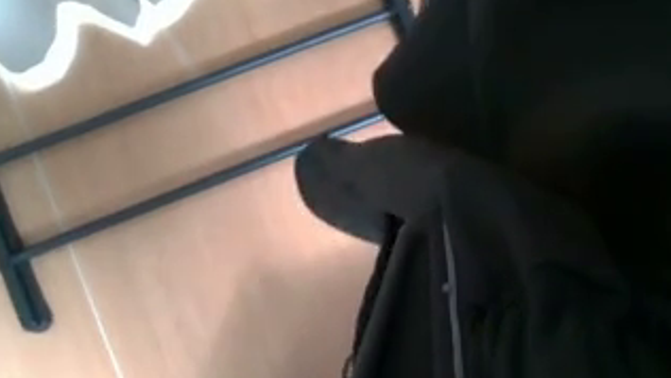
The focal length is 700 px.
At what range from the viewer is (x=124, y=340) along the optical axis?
119.6 cm

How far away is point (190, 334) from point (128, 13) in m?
0.538

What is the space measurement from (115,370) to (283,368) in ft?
0.907

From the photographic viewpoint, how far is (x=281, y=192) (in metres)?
1.224

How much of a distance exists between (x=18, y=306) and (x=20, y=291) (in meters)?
0.024

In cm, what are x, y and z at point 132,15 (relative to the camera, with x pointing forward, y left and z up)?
(123.5, 33.0, 28.3)

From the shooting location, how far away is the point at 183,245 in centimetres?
121.9

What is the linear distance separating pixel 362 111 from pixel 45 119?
1.760 ft

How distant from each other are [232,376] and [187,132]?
0.424m

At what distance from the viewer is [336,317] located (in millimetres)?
1185

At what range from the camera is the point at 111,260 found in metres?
1.220

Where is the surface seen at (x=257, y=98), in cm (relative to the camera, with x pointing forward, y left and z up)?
(125.6, 13.1, 15.4)

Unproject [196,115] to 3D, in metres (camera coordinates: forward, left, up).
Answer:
(1.255, 0.235, 0.124)

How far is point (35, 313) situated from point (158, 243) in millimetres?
223

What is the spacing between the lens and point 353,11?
127.8 cm

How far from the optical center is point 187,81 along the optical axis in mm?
1266

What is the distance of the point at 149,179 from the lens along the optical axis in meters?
1.239

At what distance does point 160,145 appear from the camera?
49.18 inches
